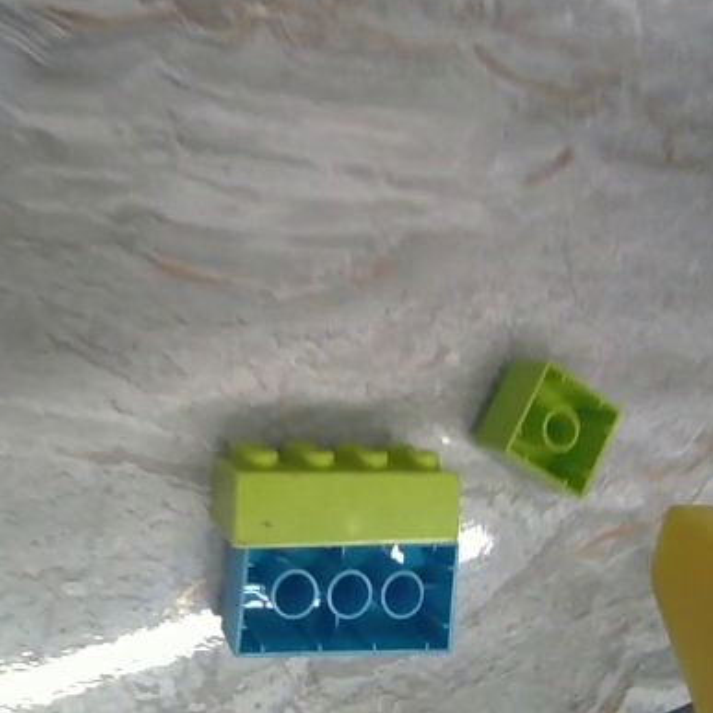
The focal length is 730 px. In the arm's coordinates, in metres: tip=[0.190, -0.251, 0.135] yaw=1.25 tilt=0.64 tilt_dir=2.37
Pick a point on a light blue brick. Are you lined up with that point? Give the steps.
Light blue brick: at (339, 596)
Where the gripper would land, going straight down: (169, 446)
Offset right in the picture ~ 0.046 m
Offset up in the picture ~ -0.041 m
Picture right, in the arm's axes = (cos(yaw), sin(yaw)) = (cos(1.25), sin(1.25)) = (0.315, 0.949)
Picture up, in the arm's axes = (-sin(yaw), cos(yaw)) = (-0.949, 0.315)
Move = offset right * picture right + offset up * picture up = 0.046 * (0.315, 0.949) + (-0.041) * (-0.949, 0.315) = (0.053, 0.031) m
Goal = tip + move = (0.190, -0.251) + (0.053, 0.031) = (0.243, -0.220) m
Length of the move = sqrt(0.053**2 + 0.031**2) = 0.061 m
Lined up (within 0.02 m)? 0.061 >= 0.02, so no
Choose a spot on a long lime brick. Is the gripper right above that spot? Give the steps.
Long lime brick: at (336, 492)
Where the gripper would land, going straight down: (169, 446)
Offset right in the picture ~ 0.039 m
Offset up in the picture ~ -0.010 m
Picture right, in the arm's axes = (cos(yaw), sin(yaw)) = (cos(1.25), sin(1.25)) = (0.315, 0.949)
Picture up, in the arm's axes = (-sin(yaw), cos(yaw)) = (-0.949, 0.315)
Move = offset right * picture right + offset up * picture up = 0.039 * (0.315, 0.949) + (-0.010) * (-0.949, 0.315) = (0.022, 0.034) m
Goal = tip + move = (0.190, -0.251) + (0.022, 0.034) = (0.212, -0.217) m
Length of the move = sqrt(0.022**2 + 0.034**2) = 0.040 m
Lined up (within 0.02 m)? 0.040 >= 0.02, so no
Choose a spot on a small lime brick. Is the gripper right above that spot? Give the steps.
Small lime brick: at (548, 422)
Where the gripper would land, going straight down: (169, 446)
Offset right in the picture ~ 0.119 m
Offset up in the picture ~ 0.005 m
Picture right, in the arm's axes = (cos(yaw), sin(yaw)) = (cos(1.25), sin(1.25)) = (0.315, 0.949)
Picture up, in the arm's axes = (-sin(yaw), cos(yaw)) = (-0.949, 0.315)
Move = offset right * picture right + offset up * picture up = 0.119 * (0.315, 0.949) + 0.005 * (-0.949, 0.315) = (0.033, 0.115) m
Goal = tip + move = (0.190, -0.251) + (0.033, 0.115) = (0.223, -0.136) m
Length of the move = sqrt(0.033**2 + 0.115**2) = 0.120 m
Lined up (within 0.02 m)? 0.120 >= 0.02, so no
